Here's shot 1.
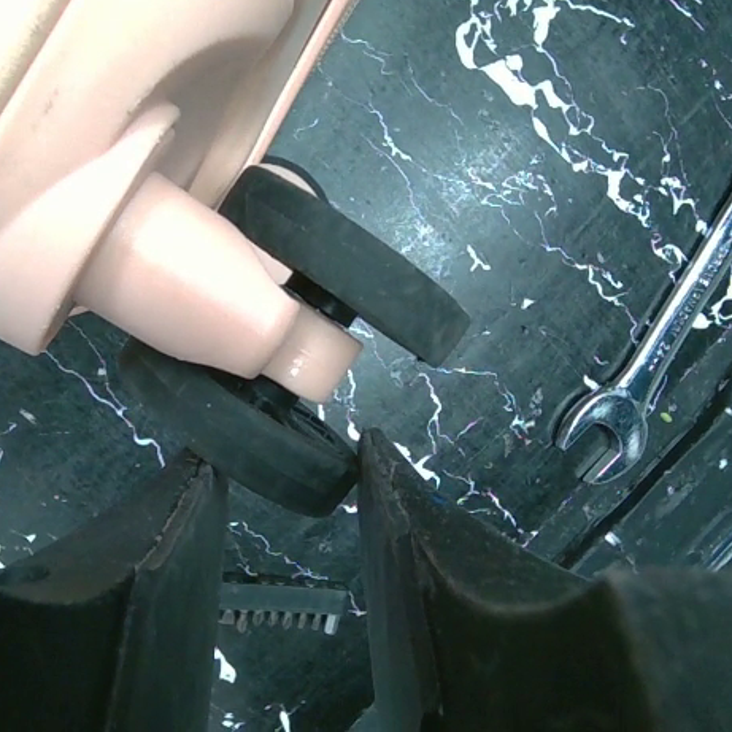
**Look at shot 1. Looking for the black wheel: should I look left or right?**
left

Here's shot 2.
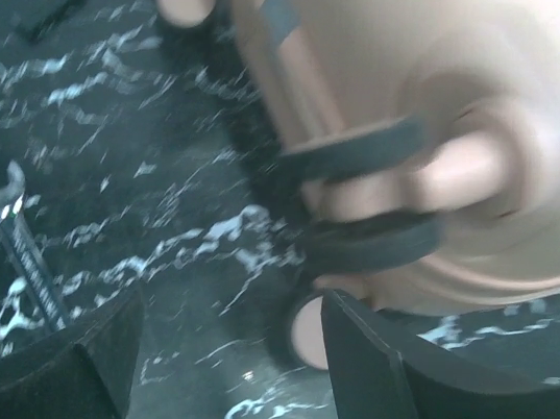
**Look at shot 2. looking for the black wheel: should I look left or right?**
right

